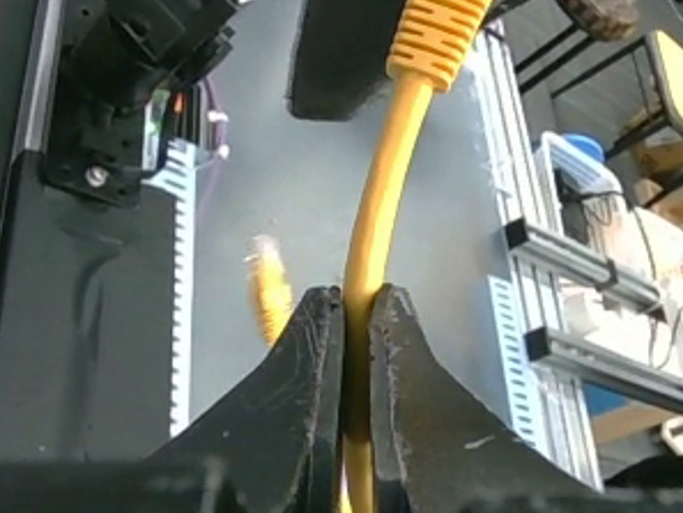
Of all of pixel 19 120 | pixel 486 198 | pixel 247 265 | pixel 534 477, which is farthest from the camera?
pixel 486 198

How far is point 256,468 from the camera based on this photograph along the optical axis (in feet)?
0.256

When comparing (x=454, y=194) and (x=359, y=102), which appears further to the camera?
(x=454, y=194)

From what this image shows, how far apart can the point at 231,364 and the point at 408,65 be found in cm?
49.8

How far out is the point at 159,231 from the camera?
2.024ft

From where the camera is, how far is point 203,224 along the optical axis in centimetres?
65.1

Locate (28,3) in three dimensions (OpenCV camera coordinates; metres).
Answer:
(-0.224, -0.181, 0.631)

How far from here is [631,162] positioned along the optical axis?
3441mm

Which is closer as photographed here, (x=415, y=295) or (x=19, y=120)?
(x=19, y=120)

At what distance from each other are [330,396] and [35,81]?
1.816 feet

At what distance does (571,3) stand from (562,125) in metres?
1.244

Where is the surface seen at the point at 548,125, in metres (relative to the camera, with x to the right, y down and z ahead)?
(0.719, -0.456, 3.089)

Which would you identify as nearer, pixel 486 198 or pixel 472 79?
pixel 486 198

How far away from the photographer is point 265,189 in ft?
2.337

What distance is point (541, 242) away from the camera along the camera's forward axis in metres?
0.922

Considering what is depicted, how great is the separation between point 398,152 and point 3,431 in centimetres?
41.2

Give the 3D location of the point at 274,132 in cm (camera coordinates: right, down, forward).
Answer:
(-5.6, -10.5, 75.1)

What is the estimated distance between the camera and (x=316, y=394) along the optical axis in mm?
99

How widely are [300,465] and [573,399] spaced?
848mm

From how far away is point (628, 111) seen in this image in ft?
12.272

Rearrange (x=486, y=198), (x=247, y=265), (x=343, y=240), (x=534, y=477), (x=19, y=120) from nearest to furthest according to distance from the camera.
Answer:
(x=534, y=477) → (x=19, y=120) → (x=247, y=265) → (x=343, y=240) → (x=486, y=198)

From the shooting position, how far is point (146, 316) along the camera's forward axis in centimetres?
58.1

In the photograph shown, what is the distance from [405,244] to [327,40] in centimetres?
64.4
